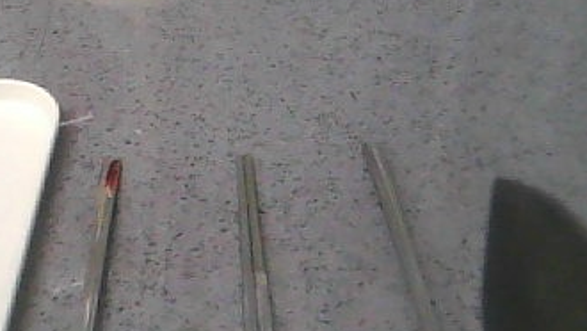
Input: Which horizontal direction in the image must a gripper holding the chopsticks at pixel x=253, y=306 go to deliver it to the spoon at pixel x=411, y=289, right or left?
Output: Right
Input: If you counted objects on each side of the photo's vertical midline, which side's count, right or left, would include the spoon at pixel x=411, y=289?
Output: Right
